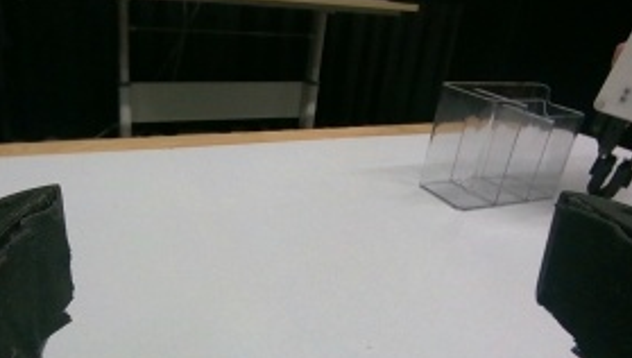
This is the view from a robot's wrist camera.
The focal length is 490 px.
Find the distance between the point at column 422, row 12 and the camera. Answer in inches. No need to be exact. Roughly 108 in
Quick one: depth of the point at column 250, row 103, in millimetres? Roughly 1991 mm
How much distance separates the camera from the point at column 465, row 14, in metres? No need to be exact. Roughly 1.64 m
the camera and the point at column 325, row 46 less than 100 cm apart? No
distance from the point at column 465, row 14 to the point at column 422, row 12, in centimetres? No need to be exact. Roughly 115 cm
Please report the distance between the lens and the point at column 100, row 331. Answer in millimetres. Roughly 242 mm
